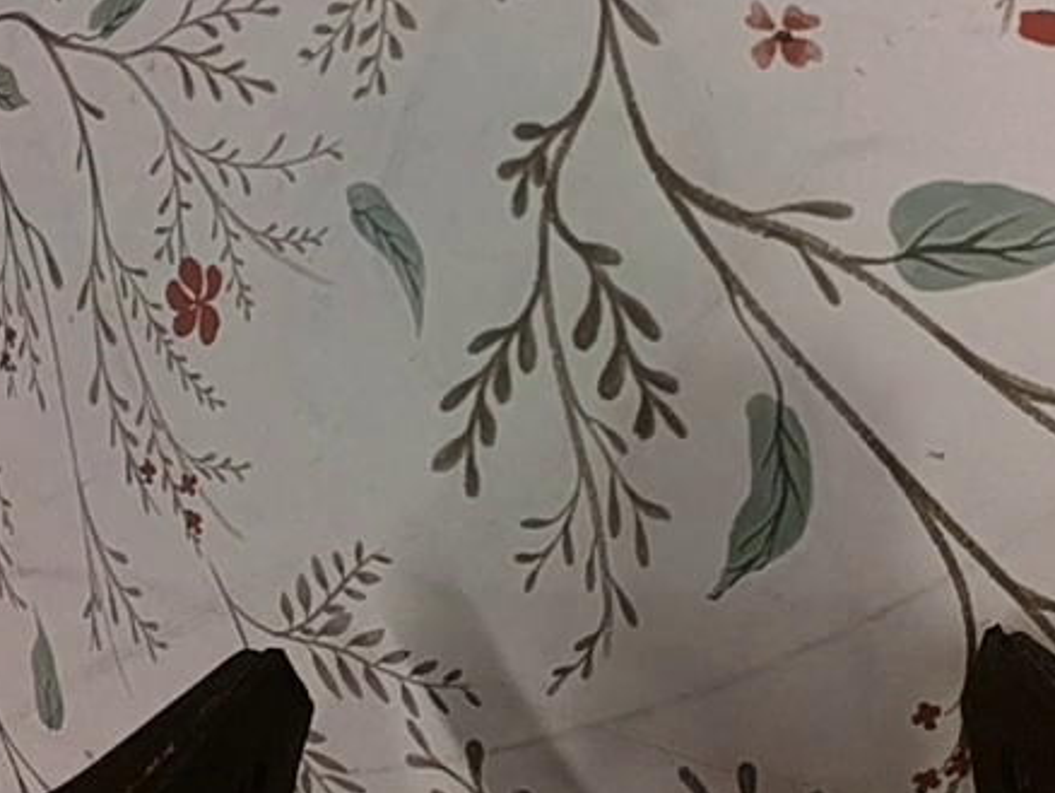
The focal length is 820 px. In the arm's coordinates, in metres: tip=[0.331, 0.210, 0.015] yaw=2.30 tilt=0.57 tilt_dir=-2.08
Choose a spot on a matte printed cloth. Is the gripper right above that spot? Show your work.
Matte printed cloth: pixel (593, 230)
Going straight down, the gripper lands at: (648, 667)
Error right in the image ≈ -0.006 m
Error up in the image ≈ 0.061 m
Image right, in the arm's axes = (cos(yaw), sin(yaw)) = (cos(2.30), sin(2.30)) = (-0.666, 0.746)
Image up, in the arm's axes = (-sin(yaw), cos(yaw)) = (-0.746, -0.666)
Move = error right × image right + error up × image up = -0.006 × (-0.666, 0.746) + 0.061 × (-0.746, -0.666) = (-0.042, -0.045) m
New position = tip + move = (0.331, 0.210) + (-0.042, -0.045) = (0.289, 0.165) m
Length of the move = √((-0.042)² + (-0.045)²) = 0.062 m
Lined up (within 0.02 m)? 0.062 ≥ 0.02, so no
